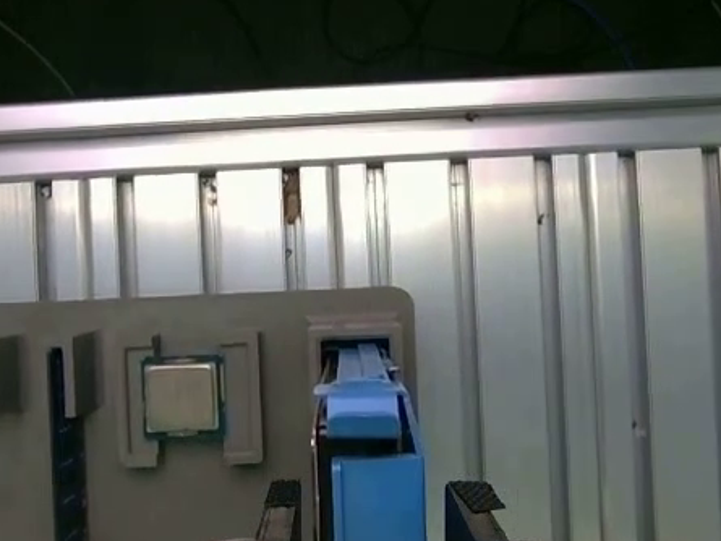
farther from camera: the blue carrier at [376, 501] or the processor chip at [183, 399]? The more distant is the processor chip.
what depth is point [217, 141] at Somewhere near 30.3 centimeters.
Which of point [242, 352] and point [180, 41] is at the front, depth-wise? Point [242, 352], I think.
distance camera point [253, 365] Its depth is about 28.4 centimeters.
